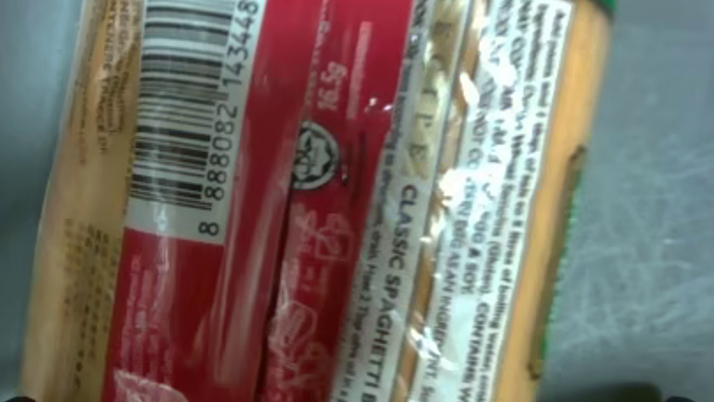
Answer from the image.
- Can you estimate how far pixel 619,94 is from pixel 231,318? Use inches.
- 2.9 in
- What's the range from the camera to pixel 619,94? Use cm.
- 10.0 cm
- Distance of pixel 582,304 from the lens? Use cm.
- 10.0 cm
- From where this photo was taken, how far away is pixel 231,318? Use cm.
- 6.8 cm
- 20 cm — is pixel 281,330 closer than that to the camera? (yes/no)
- Yes
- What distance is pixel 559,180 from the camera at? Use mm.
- 77 mm
